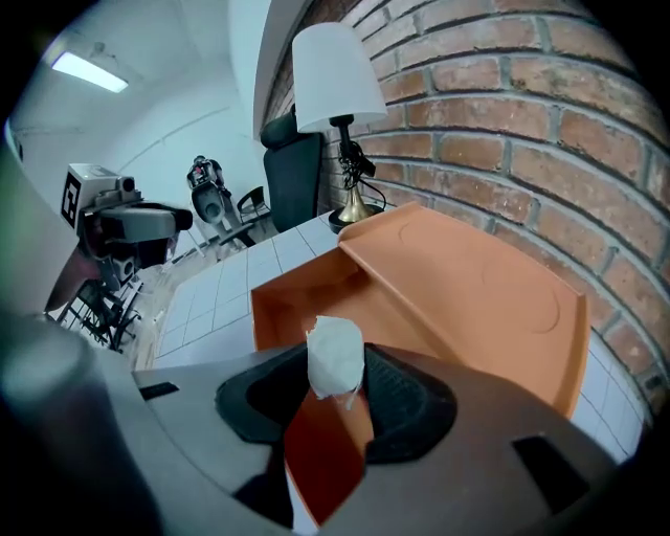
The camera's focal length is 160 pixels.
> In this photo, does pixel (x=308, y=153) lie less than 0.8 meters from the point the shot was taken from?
yes
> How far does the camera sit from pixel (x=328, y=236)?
34.4 centimeters
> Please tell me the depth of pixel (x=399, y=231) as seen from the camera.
17.5 centimeters
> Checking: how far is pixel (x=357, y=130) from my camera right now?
35.3 centimeters
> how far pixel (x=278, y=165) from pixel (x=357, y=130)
56.1 centimeters
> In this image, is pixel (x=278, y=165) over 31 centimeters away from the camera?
yes
